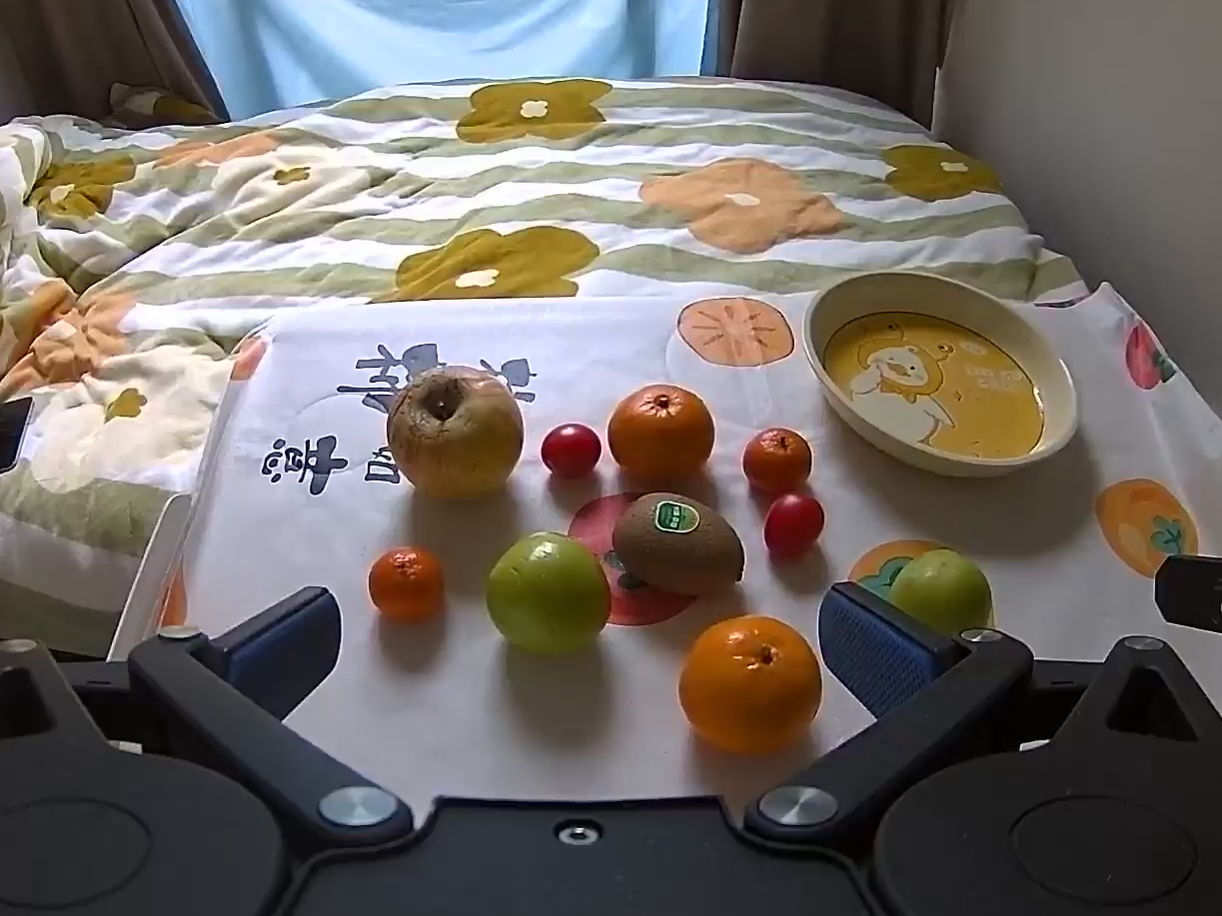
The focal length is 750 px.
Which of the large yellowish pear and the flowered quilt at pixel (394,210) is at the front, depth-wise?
the large yellowish pear

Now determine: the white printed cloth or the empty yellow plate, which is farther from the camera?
the empty yellow plate

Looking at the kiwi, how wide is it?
about 1.8 inches

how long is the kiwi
about 2.6 inches

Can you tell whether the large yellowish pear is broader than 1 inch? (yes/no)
yes

